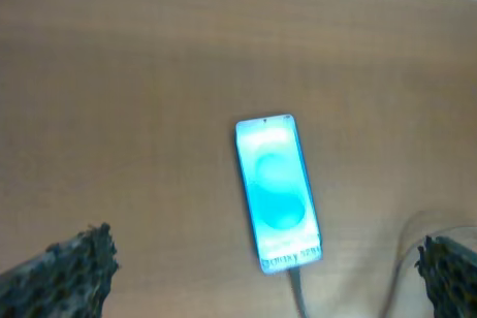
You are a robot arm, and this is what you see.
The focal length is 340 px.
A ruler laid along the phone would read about 16.9 cm.
